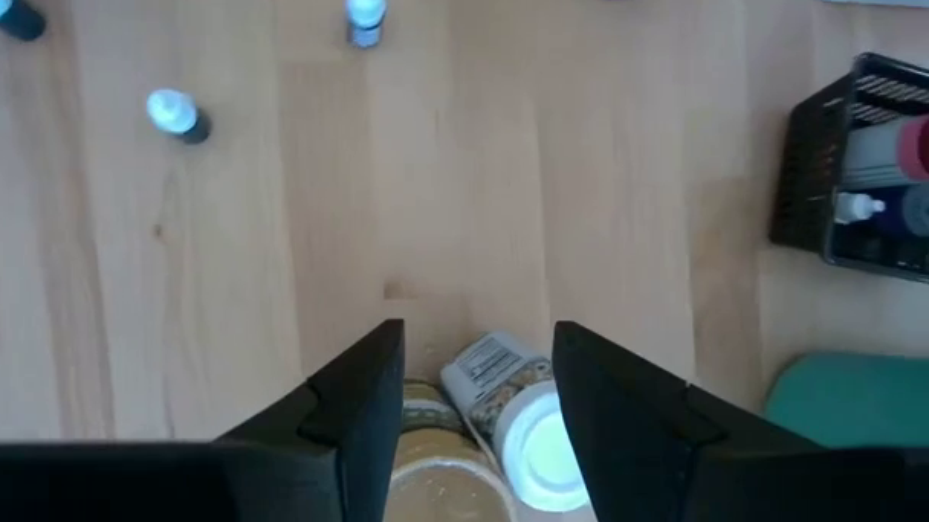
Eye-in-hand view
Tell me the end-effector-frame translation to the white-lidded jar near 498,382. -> 1.5 cm right, then 6.7 cm down, then 8.2 cm forward
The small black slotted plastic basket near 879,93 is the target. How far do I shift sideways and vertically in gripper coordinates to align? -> 24.2 cm right, then 4.5 cm up
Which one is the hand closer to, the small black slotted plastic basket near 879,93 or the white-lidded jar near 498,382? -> white-lidded jar
